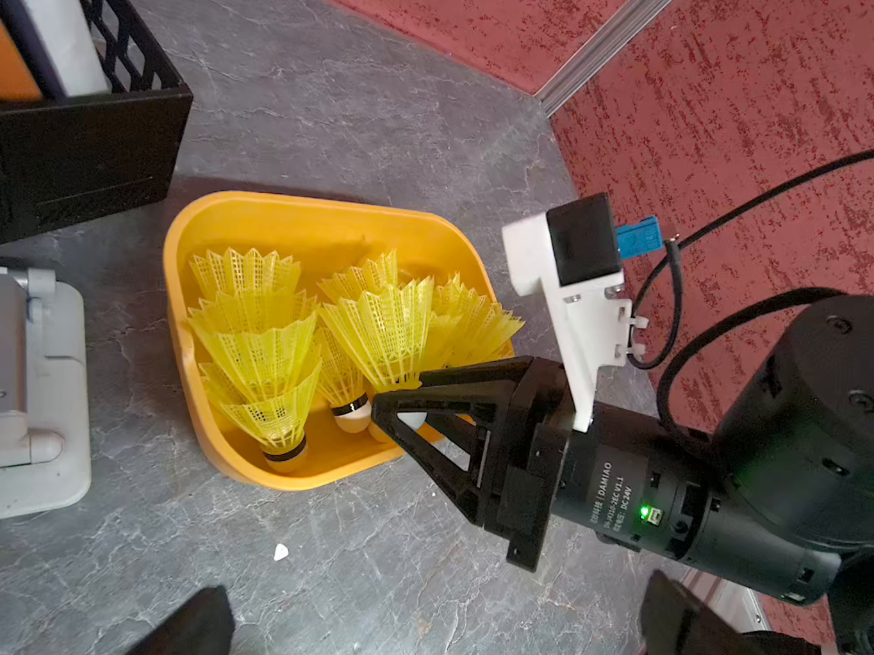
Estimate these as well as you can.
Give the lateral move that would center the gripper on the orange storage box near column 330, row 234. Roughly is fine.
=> Left by 77 millimetres
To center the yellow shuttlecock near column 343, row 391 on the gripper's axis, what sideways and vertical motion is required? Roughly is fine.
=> Left by 63 millimetres; down by 60 millimetres
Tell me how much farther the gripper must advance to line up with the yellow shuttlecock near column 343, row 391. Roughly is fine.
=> 188 millimetres
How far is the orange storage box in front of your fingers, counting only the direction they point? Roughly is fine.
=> 256 millimetres
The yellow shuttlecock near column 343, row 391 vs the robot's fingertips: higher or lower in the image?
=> Higher
